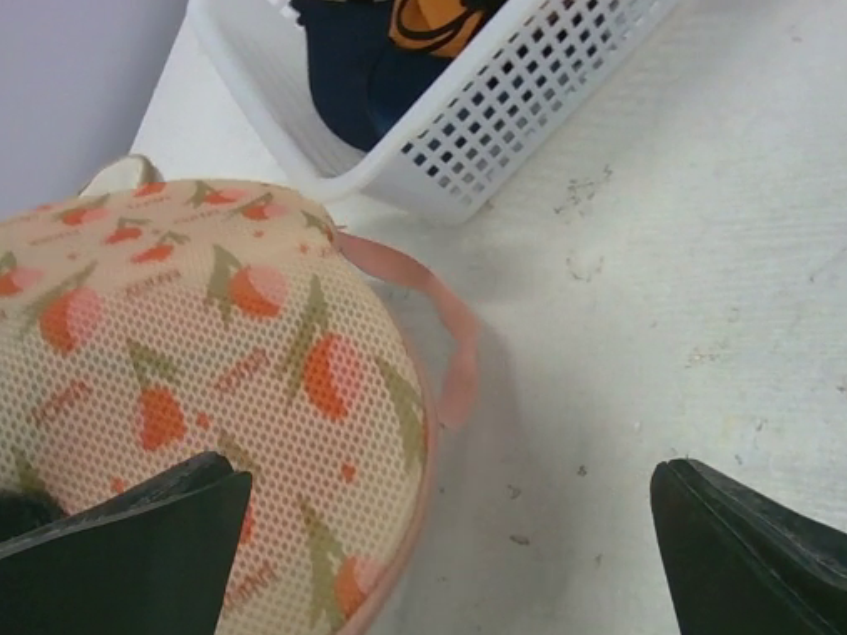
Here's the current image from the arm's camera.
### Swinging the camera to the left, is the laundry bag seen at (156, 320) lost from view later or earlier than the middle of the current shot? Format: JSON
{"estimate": "later"}

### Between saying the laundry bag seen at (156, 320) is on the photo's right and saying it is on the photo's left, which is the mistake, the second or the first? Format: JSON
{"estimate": "the first"}

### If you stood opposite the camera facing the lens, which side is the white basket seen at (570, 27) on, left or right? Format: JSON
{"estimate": "left"}

